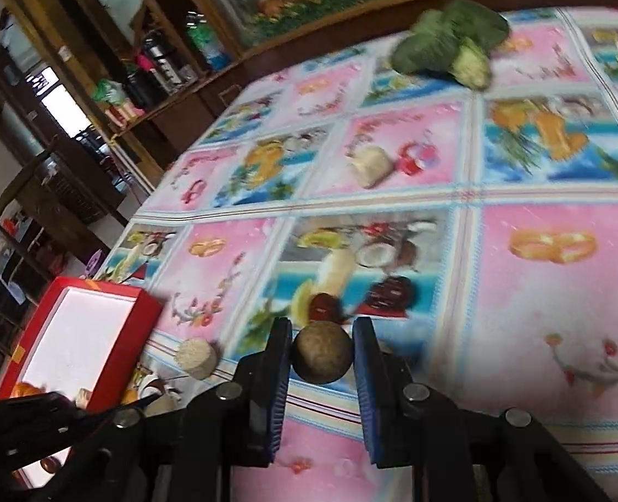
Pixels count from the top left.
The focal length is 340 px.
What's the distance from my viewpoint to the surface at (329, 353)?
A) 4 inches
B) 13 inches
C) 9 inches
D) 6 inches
A
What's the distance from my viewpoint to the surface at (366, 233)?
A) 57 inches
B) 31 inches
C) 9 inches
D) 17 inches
C
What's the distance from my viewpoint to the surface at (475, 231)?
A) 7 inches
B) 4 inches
A
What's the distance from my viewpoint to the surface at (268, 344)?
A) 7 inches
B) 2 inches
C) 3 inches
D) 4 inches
D
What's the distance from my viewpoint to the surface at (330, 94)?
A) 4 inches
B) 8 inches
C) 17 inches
C
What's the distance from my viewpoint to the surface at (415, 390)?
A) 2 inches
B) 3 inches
B
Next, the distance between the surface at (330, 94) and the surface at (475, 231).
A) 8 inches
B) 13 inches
B
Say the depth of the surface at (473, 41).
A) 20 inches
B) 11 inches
B
